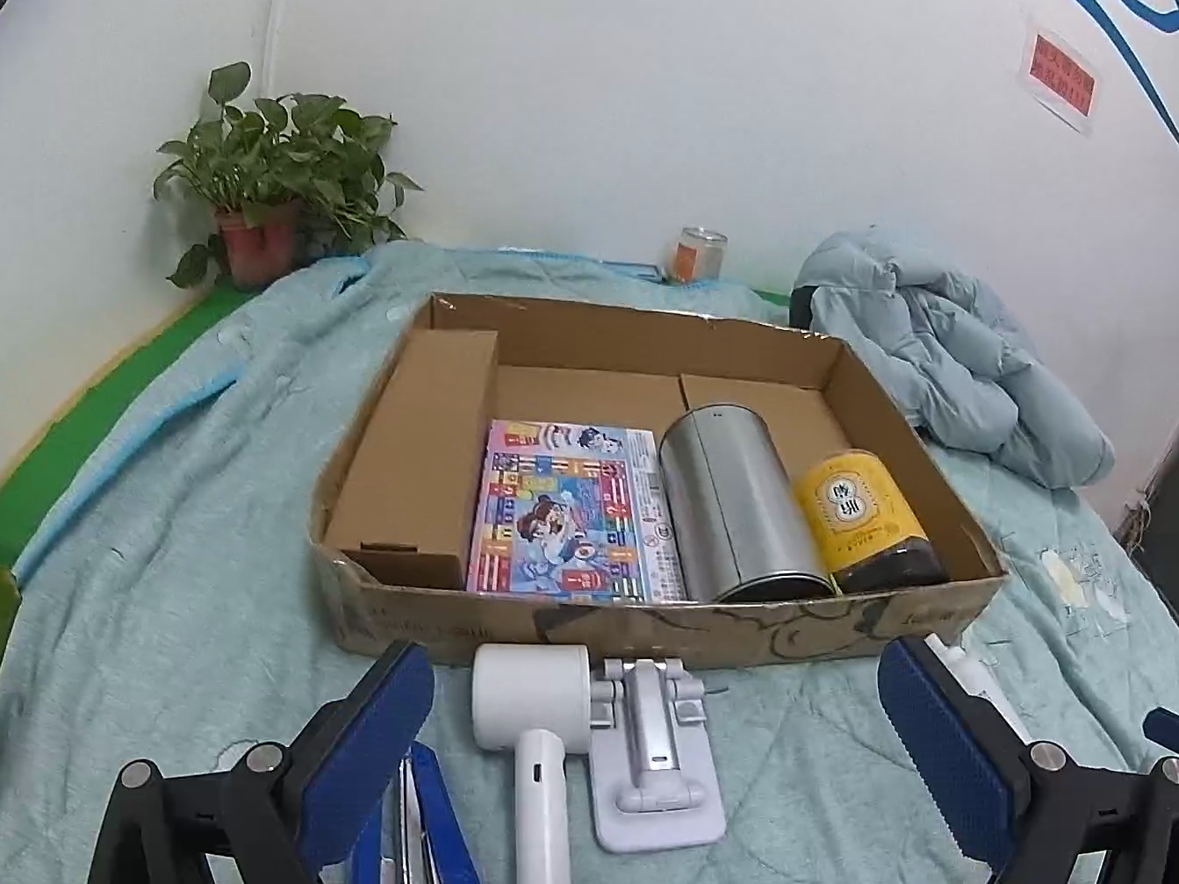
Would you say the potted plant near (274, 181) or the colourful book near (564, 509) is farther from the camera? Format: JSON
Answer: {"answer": "potted plant"}
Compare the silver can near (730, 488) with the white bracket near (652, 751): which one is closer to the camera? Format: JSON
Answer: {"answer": "white bracket"}
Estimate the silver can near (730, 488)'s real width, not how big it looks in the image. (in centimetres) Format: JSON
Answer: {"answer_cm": 8.0}
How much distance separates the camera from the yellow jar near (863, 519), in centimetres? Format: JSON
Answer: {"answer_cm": 33.1}
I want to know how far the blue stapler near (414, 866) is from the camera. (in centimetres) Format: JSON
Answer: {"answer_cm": 18.3}
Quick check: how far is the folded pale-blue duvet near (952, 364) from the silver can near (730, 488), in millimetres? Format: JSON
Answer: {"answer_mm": 422}
